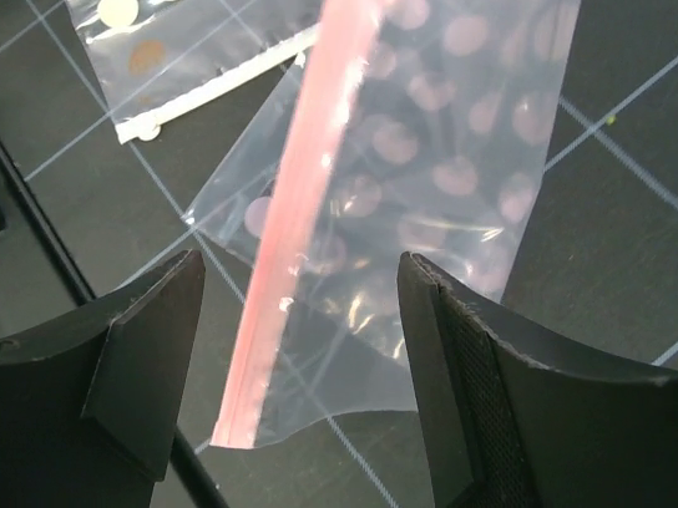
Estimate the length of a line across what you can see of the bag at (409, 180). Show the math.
Physical size ≈ 17.1 cm
Opposite edges: (270, 97), (518, 246)
Apparent size = √((518 - 270)² + (246 - 97)²) = 289 px
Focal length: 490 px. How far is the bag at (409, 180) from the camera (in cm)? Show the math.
Distance = focal length · physical size / apparent size = 490 · 17.1 / 289 = 29.0 cm
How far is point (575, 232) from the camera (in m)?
0.26
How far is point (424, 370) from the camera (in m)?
0.12
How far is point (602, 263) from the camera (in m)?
0.26
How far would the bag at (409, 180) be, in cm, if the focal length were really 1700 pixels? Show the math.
Distance = focal length · physical size / apparent size = 1700 · 17.1 / 289 = 100.6 cm
